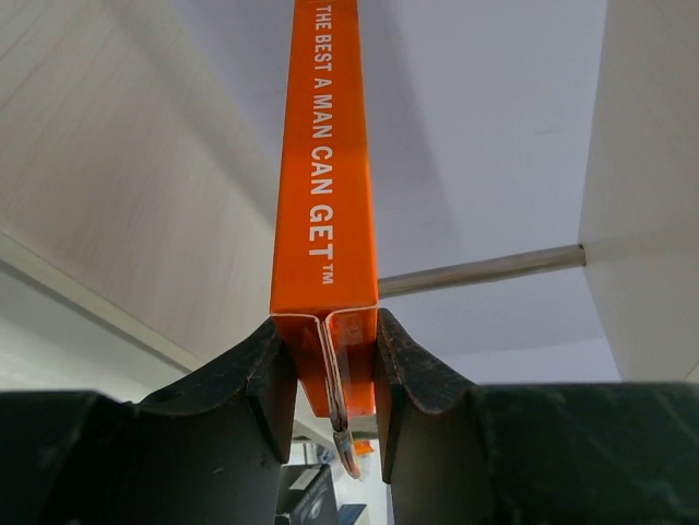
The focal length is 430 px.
Input: I need to know: is pixel (380, 149) over 70cm from the camera? Answer yes or no.
Output: No.
Input: Which is farther away in this picture, pixel (650, 329) or pixel (250, 15)?
Output: Pixel (250, 15).
Input: which is deeper pixel (96, 181) or pixel (374, 315)
Output: Pixel (96, 181).
Input: How far would I have to move to get from pixel (58, 378) to pixel (56, 26) in a straight line?
Output: About 17.2cm.
Input: From where this photo was taken, how far away is pixel (56, 26)?
Output: About 18.8cm.
